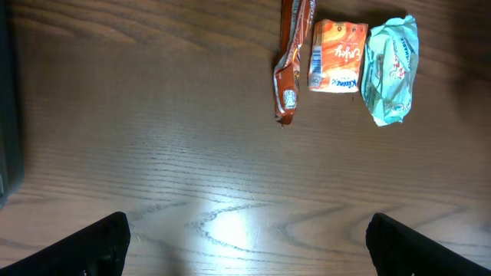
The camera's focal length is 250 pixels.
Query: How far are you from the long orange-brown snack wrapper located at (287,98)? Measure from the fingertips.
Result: 180 millimeters
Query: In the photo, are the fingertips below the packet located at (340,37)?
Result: Yes
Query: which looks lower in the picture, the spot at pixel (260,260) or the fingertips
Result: The spot at pixel (260,260)
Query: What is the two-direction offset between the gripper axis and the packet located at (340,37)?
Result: 96 millimeters to the right, then 54 millimeters up
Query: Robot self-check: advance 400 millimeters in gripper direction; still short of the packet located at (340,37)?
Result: No
